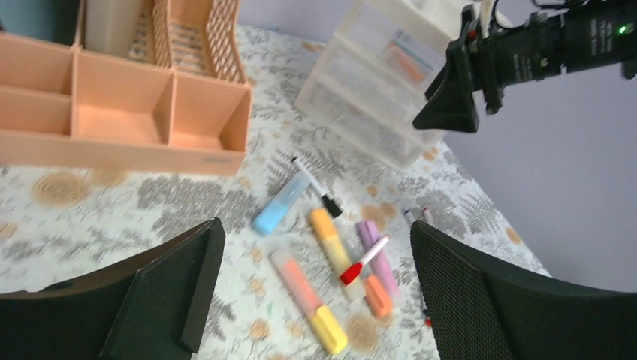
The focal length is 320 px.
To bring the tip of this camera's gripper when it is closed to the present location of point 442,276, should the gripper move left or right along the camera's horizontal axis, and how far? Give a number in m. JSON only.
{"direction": "right", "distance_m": 0.044}

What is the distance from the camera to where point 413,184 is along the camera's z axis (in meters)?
0.585

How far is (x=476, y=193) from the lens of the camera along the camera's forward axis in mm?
688

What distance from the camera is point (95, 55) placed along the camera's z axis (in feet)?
0.931

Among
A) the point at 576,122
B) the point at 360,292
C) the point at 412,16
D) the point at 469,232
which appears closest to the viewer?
the point at 360,292

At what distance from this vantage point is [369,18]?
0.447 meters

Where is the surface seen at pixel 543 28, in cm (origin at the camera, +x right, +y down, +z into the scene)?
(20.7, -14.4, 29.6)

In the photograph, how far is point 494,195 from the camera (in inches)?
28.04

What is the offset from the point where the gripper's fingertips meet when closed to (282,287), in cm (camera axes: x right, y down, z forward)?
(-3.7, 9.0, 18.8)

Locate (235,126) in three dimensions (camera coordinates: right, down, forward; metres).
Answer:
(-0.103, -0.070, 0.394)

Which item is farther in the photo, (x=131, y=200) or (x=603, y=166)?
(x=603, y=166)

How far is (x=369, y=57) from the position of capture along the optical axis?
47.4cm

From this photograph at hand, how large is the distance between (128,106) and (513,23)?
771mm

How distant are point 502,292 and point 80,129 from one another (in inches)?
14.46

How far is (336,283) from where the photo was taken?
14.65 inches

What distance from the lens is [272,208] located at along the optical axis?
372 millimetres

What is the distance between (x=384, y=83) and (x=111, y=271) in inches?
18.53

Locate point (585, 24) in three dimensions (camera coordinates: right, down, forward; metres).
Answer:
(0.232, -0.139, 0.280)

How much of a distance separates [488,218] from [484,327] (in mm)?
640

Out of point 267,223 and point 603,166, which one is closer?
point 267,223

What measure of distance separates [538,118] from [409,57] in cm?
40.8

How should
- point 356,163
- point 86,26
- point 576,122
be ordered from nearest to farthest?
1. point 86,26
2. point 356,163
3. point 576,122

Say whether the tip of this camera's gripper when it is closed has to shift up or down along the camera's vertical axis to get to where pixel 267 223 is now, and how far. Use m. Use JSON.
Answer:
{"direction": "down", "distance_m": 0.025}

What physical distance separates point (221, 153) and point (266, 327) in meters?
0.186

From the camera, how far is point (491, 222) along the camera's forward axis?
64.5 cm

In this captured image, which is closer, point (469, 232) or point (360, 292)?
point (360, 292)

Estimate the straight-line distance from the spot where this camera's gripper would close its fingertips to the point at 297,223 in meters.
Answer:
0.254
